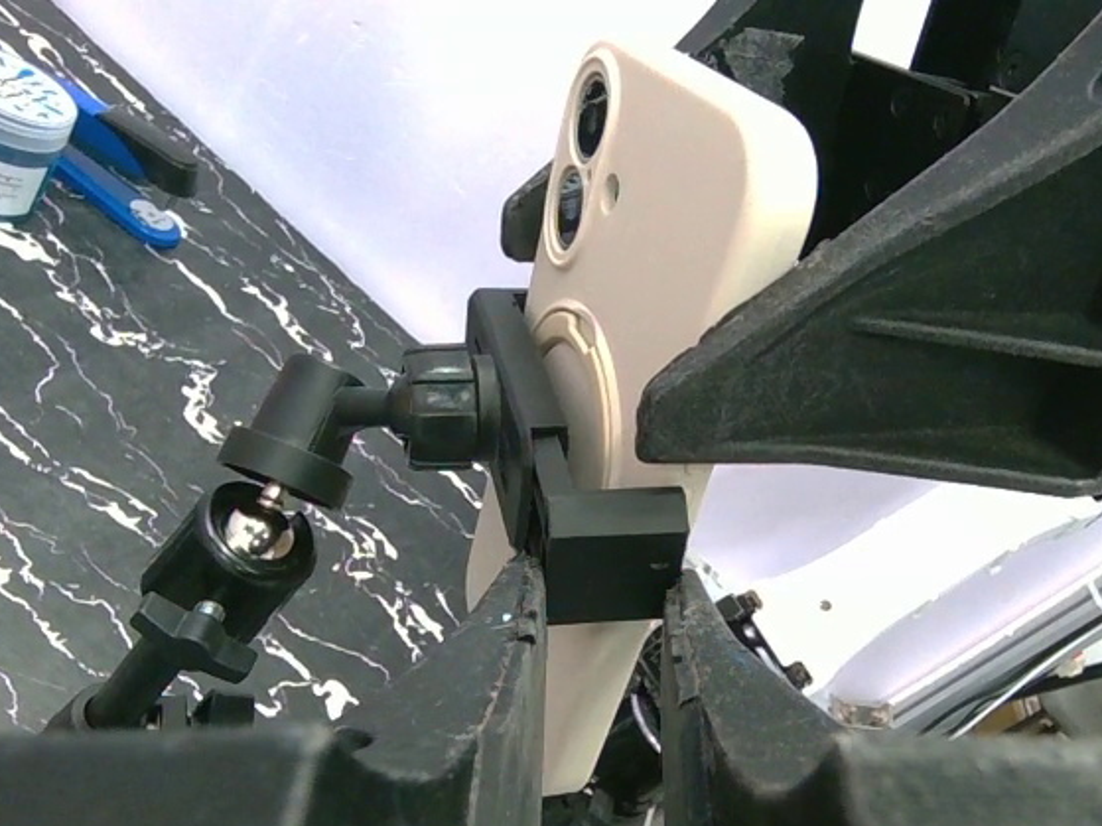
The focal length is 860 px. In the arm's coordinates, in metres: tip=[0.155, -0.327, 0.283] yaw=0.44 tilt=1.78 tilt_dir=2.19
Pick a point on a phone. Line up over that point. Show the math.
Phone: at (683, 192)
Going straight down, the gripper lands at: (603, 582)
Gap right in the picture ≈ -0.032 m, ignoring height (the point only appears right of the landing spot because of the viewpoint)
Gap up in the picture ≈ 0.015 m
Picture right, in the arm's axes = (cos(yaw), sin(yaw)) = (cos(0.44), sin(0.44)) = (0.905, 0.426)
Picture up, in the arm's axes = (-sin(yaw), cos(yaw)) = (-0.426, 0.905)
Move = gap right · picture right + gap up · picture up = -0.032 · (0.905, 0.426) + 0.015 · (-0.426, 0.905) = (-0.035, 0.000) m
New position = tip + move = (0.155, -0.327) + (-0.035, 0.000) = (0.120, -0.327) m
Length of the move = √((-0.035)² + 0.000²) = 0.035 m
Already lined up (within 0.02 m)? 0.035 ≥ 0.02, so no
